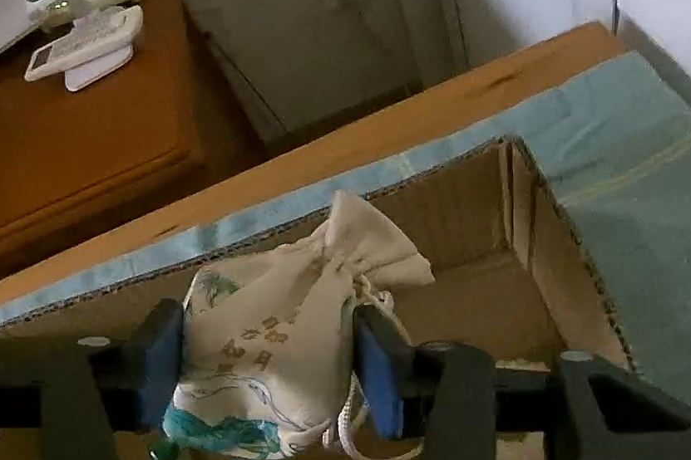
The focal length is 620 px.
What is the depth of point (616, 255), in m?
0.224
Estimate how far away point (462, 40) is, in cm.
84.2
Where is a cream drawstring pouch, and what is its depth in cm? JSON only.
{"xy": [265, 379], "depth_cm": 13.0}
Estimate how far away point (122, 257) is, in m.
0.321
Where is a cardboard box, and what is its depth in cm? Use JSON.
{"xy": [520, 288], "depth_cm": 22.9}
